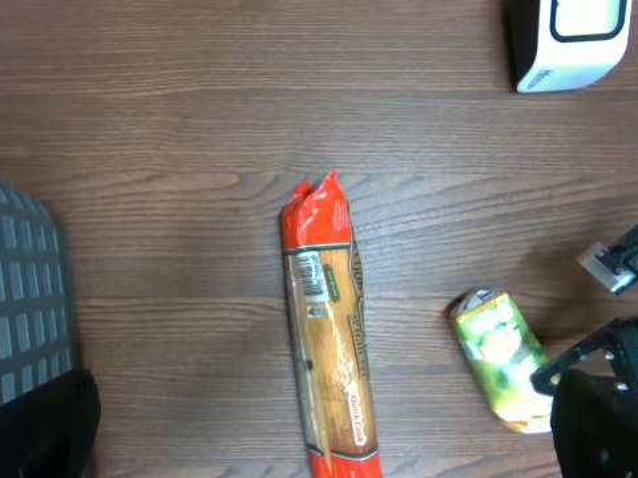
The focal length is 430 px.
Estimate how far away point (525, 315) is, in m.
0.442
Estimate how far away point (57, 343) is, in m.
0.346
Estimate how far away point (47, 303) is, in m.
0.336
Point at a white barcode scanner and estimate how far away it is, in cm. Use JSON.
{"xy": [569, 32], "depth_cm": 39.5}
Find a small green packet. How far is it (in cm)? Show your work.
Pixel: (504, 351)
Opposite edges: (475, 378), (540, 345)
Size in pixels = sqrt((540 - 475)^2 + (378 - 345)^2) = 73 px
Physical size: about 6.6 cm
Distance = focal length * physical size / size in pixels = 430 * 6.6 / 73 = 38.9 cm
